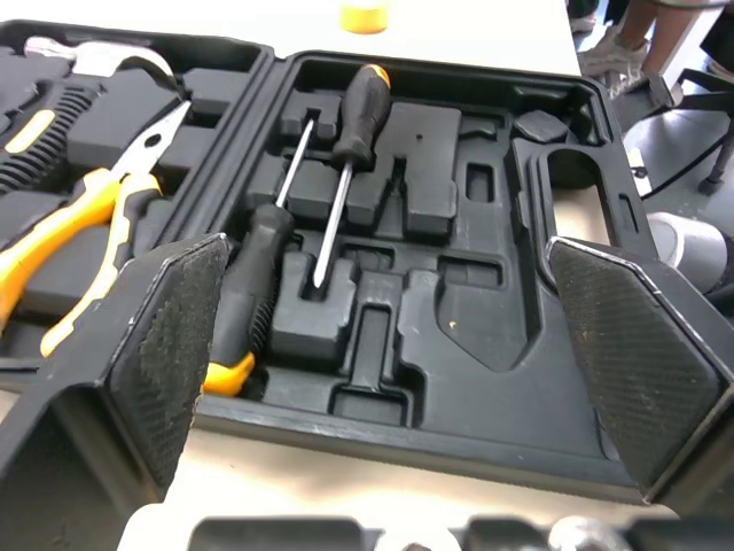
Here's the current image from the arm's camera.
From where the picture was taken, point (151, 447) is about 6.6 cm away.
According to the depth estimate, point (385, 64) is 26.4 cm from the camera.
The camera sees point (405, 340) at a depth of 16.3 cm.
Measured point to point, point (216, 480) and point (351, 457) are 5.0 cm apart.
